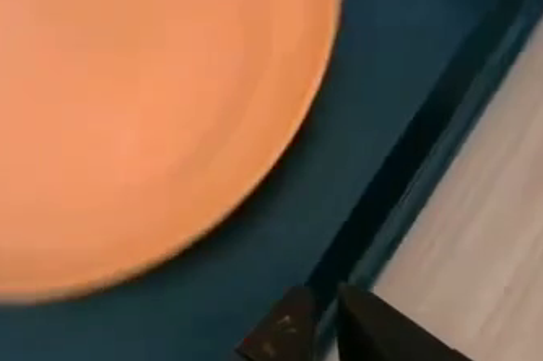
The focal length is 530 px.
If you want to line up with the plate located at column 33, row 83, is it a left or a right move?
Left

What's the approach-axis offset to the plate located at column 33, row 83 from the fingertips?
Approximately 14.8 cm

